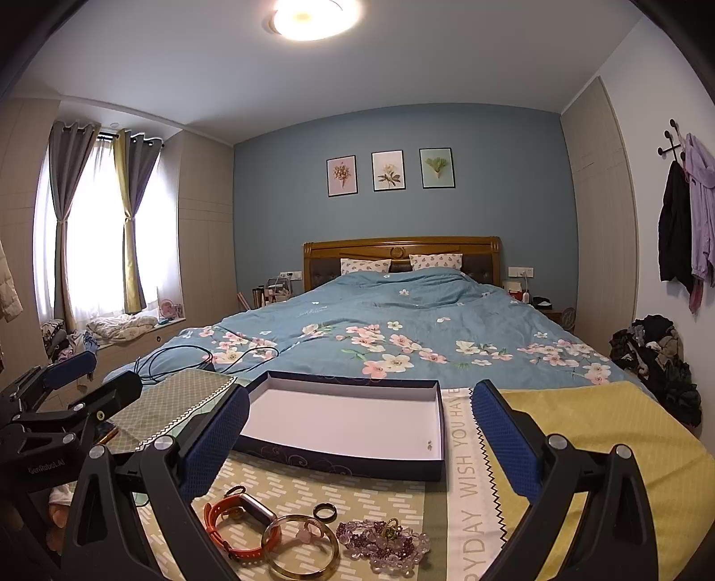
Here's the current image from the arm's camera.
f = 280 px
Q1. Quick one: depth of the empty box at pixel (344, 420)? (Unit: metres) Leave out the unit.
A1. 0.367

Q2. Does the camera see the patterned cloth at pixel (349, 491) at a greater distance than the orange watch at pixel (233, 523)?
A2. Yes

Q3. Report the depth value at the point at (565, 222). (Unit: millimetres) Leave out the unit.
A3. 1931

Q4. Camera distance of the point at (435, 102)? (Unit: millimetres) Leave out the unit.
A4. 2026

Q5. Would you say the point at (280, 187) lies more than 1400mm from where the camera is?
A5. Yes

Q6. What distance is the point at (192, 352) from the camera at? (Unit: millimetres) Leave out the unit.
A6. 868

